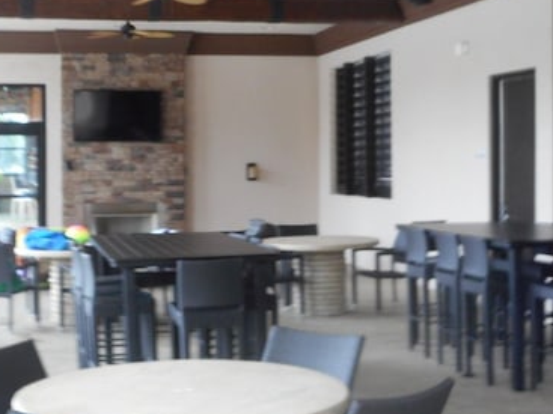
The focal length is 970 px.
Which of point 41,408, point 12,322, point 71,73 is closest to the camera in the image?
point 41,408

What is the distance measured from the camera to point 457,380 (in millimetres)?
6329

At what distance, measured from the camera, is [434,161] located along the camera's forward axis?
1033 centimetres

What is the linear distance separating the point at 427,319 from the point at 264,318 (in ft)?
4.93

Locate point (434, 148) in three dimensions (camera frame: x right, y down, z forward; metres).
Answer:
(1.65, -0.62, 10.32)

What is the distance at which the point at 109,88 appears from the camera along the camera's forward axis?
12840 millimetres

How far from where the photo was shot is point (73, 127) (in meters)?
12.7

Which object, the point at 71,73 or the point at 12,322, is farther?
the point at 71,73

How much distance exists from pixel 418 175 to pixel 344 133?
8.42 feet

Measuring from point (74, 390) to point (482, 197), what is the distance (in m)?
6.78

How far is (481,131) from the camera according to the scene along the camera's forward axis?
9352mm

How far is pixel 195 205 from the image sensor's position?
13.5 metres

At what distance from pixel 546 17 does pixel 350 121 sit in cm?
499

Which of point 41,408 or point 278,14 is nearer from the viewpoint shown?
point 41,408

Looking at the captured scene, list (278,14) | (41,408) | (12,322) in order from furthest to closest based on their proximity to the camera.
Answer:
(278,14) → (12,322) → (41,408)

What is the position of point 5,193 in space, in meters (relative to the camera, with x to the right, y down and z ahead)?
(-3.72, -0.18, 13.08)

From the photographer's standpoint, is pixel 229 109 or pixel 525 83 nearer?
pixel 525 83

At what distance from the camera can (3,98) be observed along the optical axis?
1298 centimetres

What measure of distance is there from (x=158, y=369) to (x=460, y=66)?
6950 mm

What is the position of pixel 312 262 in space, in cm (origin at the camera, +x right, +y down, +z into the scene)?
(32, 49, 871)

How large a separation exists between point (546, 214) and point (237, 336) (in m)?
3.35

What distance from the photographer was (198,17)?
10.6m

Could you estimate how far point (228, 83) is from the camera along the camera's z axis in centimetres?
1349
